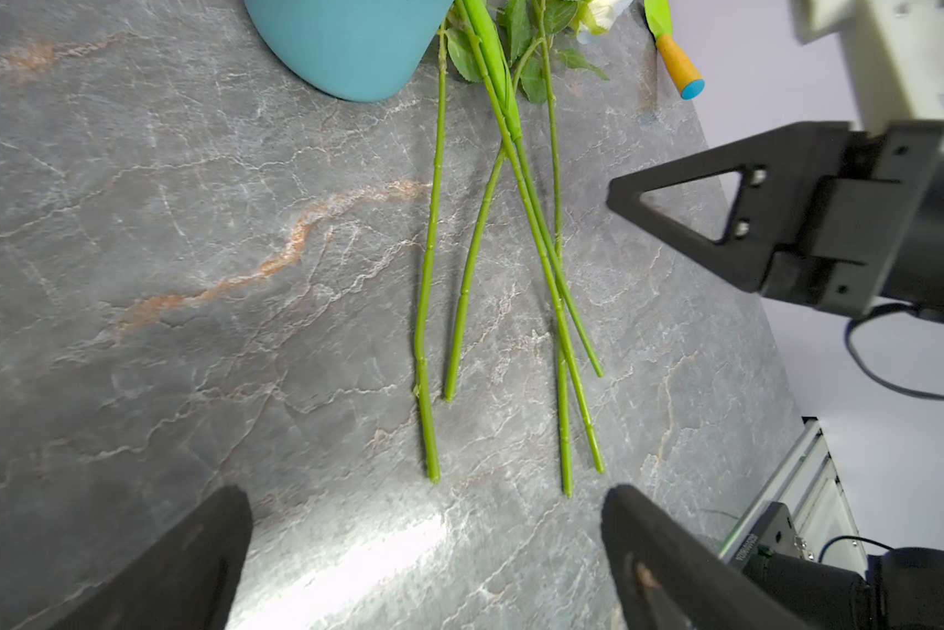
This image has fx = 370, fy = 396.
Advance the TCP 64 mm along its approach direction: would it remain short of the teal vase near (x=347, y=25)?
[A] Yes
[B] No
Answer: [A]
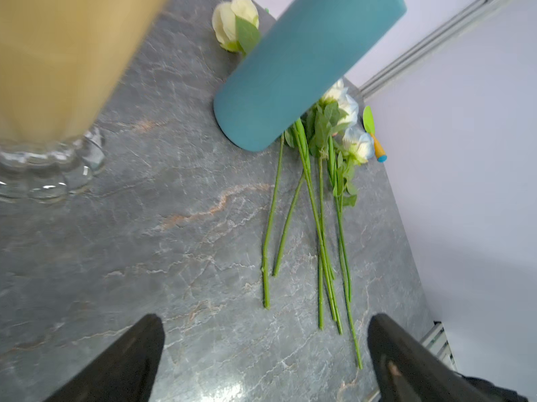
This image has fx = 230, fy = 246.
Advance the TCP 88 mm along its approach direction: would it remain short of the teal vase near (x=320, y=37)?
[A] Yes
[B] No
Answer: [A]
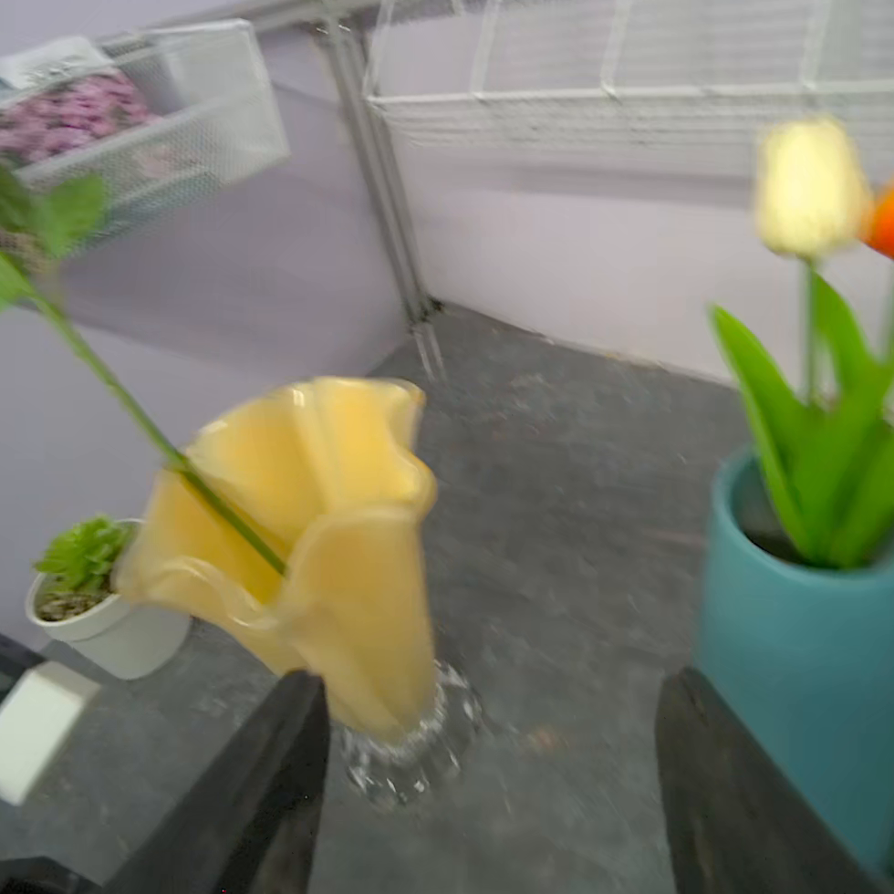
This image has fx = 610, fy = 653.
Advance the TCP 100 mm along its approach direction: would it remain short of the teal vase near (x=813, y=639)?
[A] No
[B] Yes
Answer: [A]
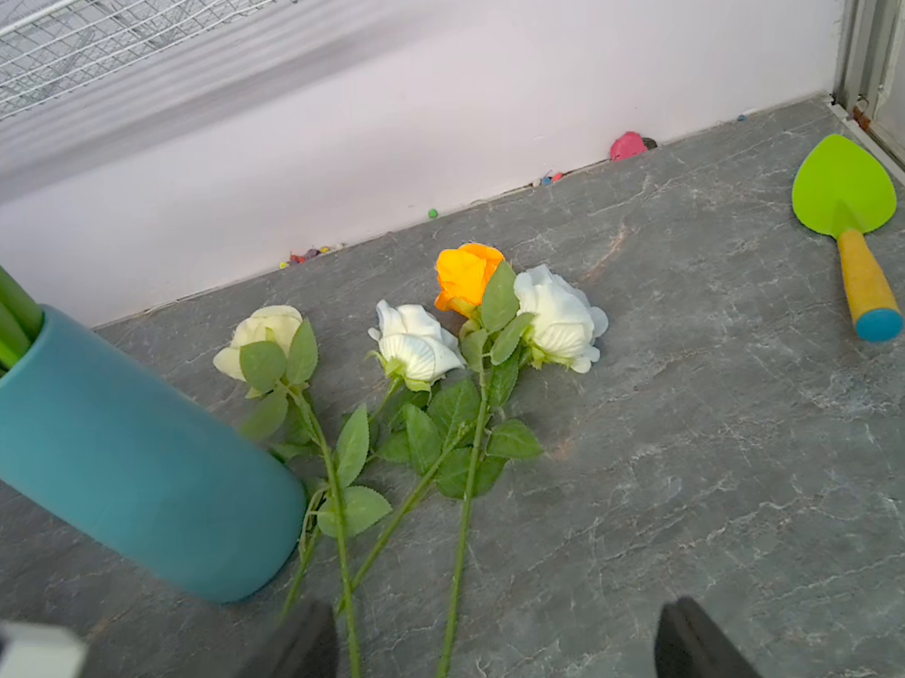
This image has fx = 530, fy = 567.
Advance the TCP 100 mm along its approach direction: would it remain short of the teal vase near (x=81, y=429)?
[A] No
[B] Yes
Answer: [B]
